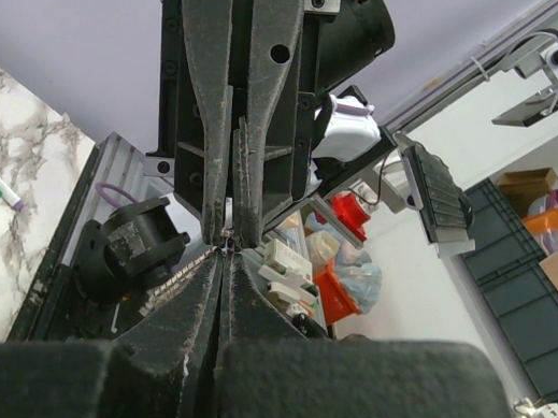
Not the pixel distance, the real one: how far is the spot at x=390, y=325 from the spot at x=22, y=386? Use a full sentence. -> distance from the spot at x=390, y=325 to the spot at x=22, y=386 is roughly 2.80 m
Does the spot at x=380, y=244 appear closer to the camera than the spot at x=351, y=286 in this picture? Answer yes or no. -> no
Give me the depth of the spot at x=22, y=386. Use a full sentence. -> The spot at x=22, y=386 appears at a camera distance of 0.03 m.
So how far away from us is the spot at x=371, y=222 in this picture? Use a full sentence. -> From the viewpoint of this photo, the spot at x=371, y=222 is 3.17 m away.
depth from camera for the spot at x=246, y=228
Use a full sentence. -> Looking through the camera, the spot at x=246, y=228 is about 0.14 m away.
